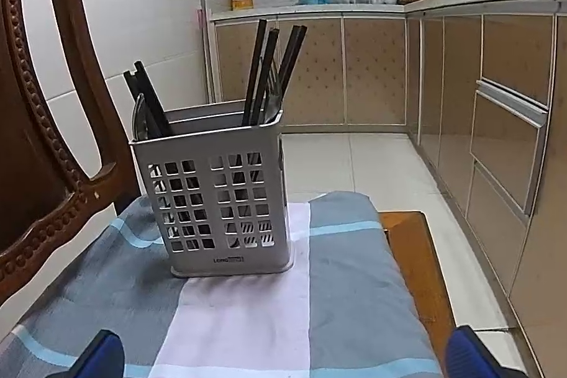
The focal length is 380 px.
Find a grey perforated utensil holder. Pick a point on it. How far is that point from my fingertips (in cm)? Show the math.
Where the fingertips would meet: at (291, 328), depth: about 12.9 cm
Grey perforated utensil holder: at (215, 185), depth: about 35.3 cm
Forward = object depth - fingertip depth = 35.3 - 12.9 = 22.4 cm
Right of the fingertips: about -6.9 cm
Down from the fingertips: about -7.2 cm
Distance = sqrt(forward^2 + right^2 + down^2) = sqrt(22.4^2 + (-6.9)^2 + (-7.2)^2) = 24.5 cm
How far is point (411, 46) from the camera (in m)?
1.85
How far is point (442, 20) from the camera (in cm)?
124.0
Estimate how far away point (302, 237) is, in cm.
43.9
